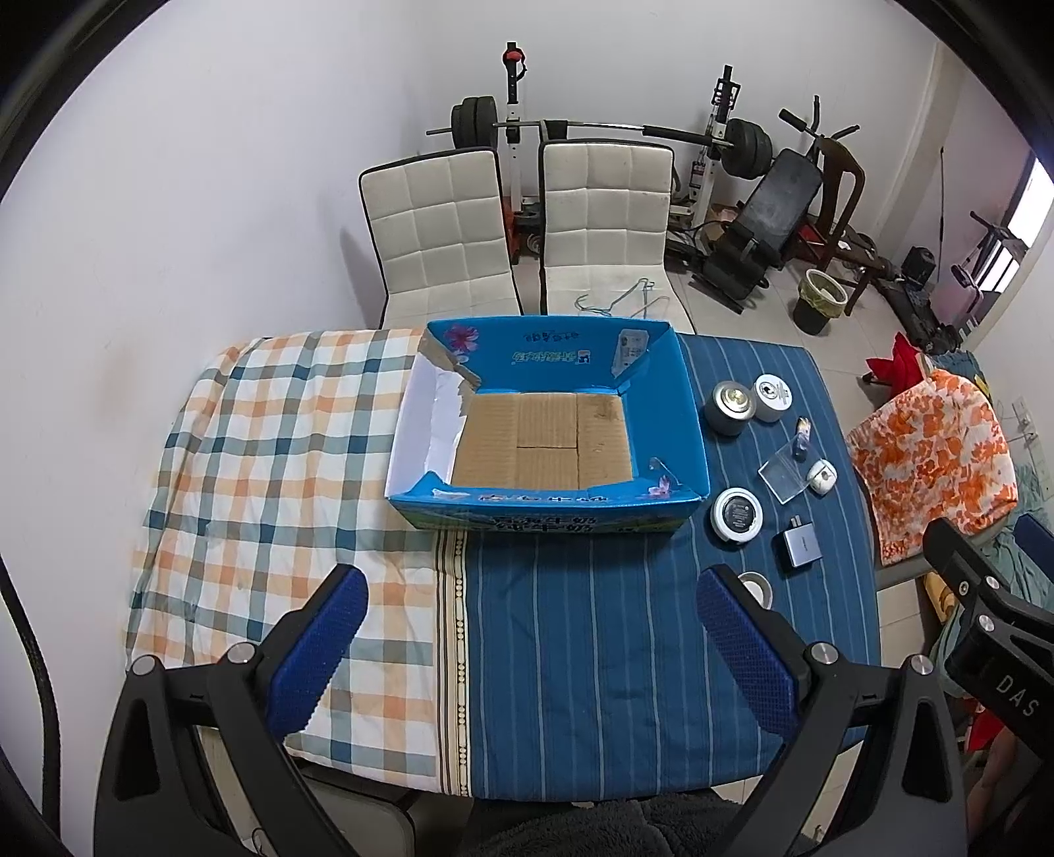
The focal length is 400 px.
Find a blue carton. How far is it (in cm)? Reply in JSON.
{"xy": [627, 358], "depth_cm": 54.7}
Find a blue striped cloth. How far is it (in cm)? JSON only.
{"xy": [601, 691], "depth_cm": 40.1}
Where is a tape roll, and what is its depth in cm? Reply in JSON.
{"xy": [774, 397], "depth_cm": 54.3}
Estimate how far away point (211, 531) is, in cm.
49.8
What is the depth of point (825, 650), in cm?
6.3
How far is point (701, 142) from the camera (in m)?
1.402
